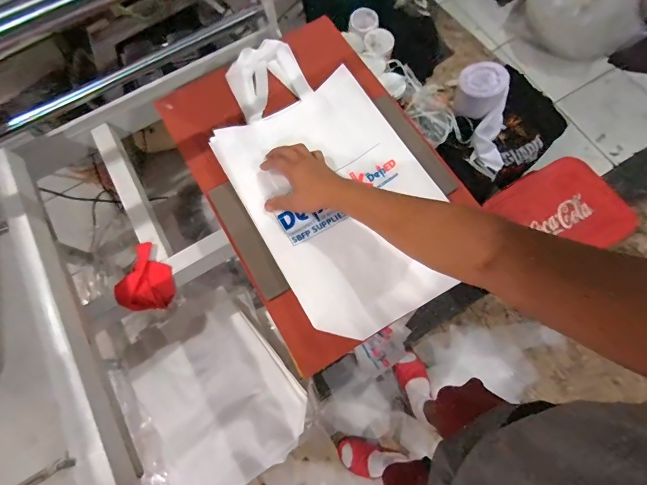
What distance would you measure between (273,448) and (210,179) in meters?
0.622

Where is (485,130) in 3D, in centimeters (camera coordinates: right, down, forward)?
(51.7, -35.7, 105.6)

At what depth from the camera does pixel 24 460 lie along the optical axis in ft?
1.500

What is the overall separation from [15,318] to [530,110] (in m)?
1.431

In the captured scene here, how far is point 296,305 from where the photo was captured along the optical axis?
54.9 centimetres

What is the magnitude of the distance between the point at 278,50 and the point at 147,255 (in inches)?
19.55

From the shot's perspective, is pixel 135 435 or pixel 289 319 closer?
pixel 289 319

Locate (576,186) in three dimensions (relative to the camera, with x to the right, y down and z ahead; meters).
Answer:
(0.851, -0.189, 1.114)

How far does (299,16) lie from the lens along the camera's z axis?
134.4 cm

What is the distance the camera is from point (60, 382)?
46.8 centimetres

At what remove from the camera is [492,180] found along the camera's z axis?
1094 mm

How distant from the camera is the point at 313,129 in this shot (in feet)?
2.030

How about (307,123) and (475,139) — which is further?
(475,139)

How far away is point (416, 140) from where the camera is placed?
2.005 feet

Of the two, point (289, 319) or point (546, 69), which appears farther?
point (546, 69)

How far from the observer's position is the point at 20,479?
455 millimetres

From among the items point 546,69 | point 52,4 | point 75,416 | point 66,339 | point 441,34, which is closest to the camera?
point 75,416

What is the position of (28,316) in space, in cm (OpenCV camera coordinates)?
(-44.7, 11.2, 50.2)

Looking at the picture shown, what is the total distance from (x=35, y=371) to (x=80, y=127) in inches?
22.96

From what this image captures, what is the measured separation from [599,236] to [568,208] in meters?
0.127

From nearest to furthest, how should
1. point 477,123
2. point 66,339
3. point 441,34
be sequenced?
point 66,339 → point 477,123 → point 441,34

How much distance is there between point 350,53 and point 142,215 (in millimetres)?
557

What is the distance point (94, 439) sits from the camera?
44.6 centimetres
